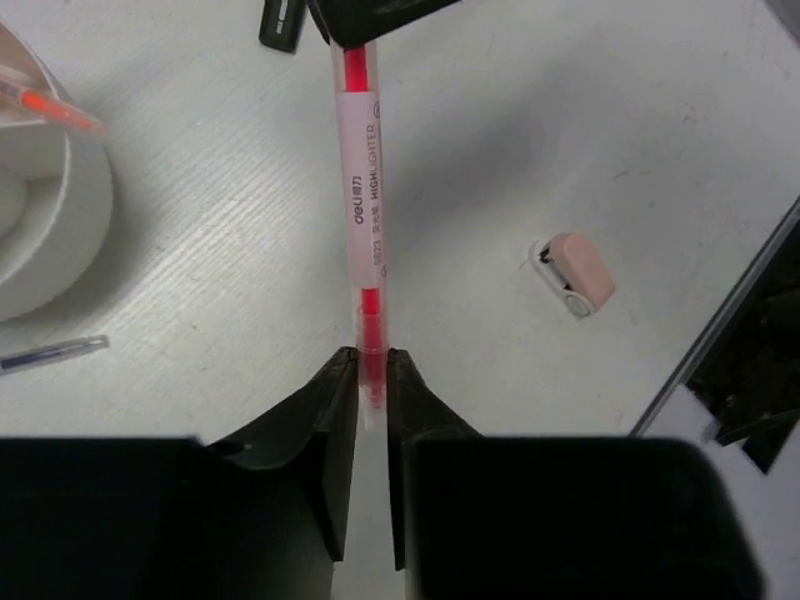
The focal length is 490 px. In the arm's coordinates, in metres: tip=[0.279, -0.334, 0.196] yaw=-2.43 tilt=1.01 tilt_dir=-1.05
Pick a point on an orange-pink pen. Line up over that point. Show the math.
Orange-pink pen: at (18, 94)
Going straight down, the gripper lands at: (372, 359)
Error right in the image: about -0.135 m
Error up in the image: about 0.111 m
Image right, in the arm's axes = (cos(yaw), sin(yaw)) = (cos(-2.43), sin(-2.43)) = (-0.757, -0.653)
Image up, in the arm's axes = (-sin(yaw), cos(yaw)) = (0.653, -0.757)
Move = error right * image right + error up * image up = -0.135 * (-0.757, -0.653) + 0.111 * (0.653, -0.757) = (0.175, 0.004) m
New position = tip + move = (0.279, -0.334) + (0.175, 0.004) = (0.454, -0.330) m
Distance to move = sqrt(0.175^2 + 0.004^2) = 0.175 m
Lined up before the move (within 0.02 m)? 0.175 >= 0.02, so no
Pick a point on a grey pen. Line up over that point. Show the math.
Grey pen: at (65, 350)
Going straight down, the gripper lands at: (372, 359)
Error right in the image: about -0.141 m
Error up in the image: about 0.002 m
Image right, in the arm's axes = (cos(yaw), sin(yaw)) = (cos(-2.43), sin(-2.43)) = (-0.757, -0.653)
Image up, in the arm's axes = (-sin(yaw), cos(yaw)) = (0.653, -0.757)
Move = error right * image right + error up * image up = -0.141 * (-0.757, -0.653) + 0.002 * (0.653, -0.757) = (0.108, 0.091) m
New position = tip + move = (0.279, -0.334) + (0.108, 0.091) = (0.387, -0.243) m
Distance to move = sqrt(0.108^2 + 0.091^2) = 0.141 m
Lined up before the move (within 0.02 m)? 0.141 >= 0.02, so no
